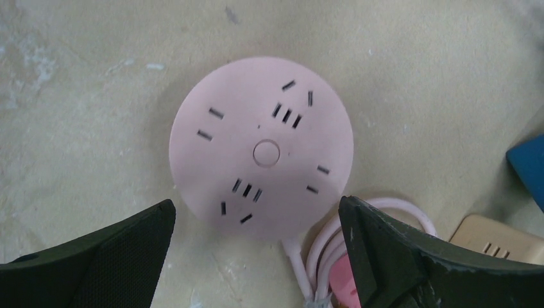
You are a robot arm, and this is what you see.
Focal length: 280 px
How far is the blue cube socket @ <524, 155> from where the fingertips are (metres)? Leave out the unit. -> 0.202
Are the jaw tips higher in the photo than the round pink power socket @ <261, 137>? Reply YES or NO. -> NO
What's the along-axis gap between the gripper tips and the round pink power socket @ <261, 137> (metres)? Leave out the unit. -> 0.024
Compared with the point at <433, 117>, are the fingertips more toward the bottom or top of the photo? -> bottom
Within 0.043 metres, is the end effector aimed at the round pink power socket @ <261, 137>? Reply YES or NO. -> YES
